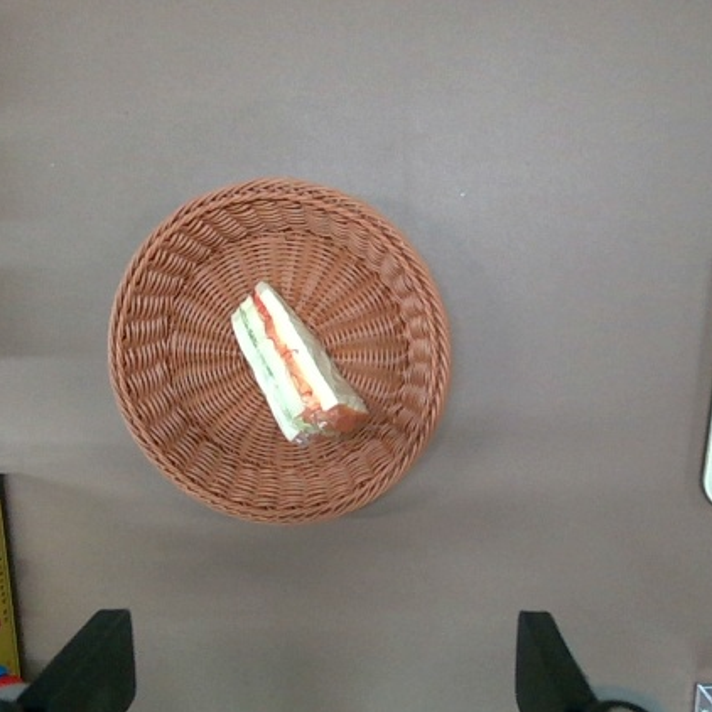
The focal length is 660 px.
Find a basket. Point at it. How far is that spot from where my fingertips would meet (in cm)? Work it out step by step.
Where the fingertips would meet: pixel (330, 621), depth: about 16.3 cm
Basket: pixel (331, 255), depth: about 57.7 cm
Ahead = object depth - fingertip depth = 57.7 - 16.3 = 41.4 cm
Right of the fingertips: about -3.0 cm
Down from the fingertips: about -19.0 cm
Straight-line distance = sqrt(ahead^2 + right^2 + down^2) = sqrt(41.4^2 + (-3.0)^2 + (-19.0)^2) = 45.7 cm
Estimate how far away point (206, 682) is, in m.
0.681
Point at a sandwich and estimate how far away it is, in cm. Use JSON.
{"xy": [312, 402], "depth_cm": 49.2}
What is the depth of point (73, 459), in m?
0.636
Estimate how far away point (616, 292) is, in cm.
59.0
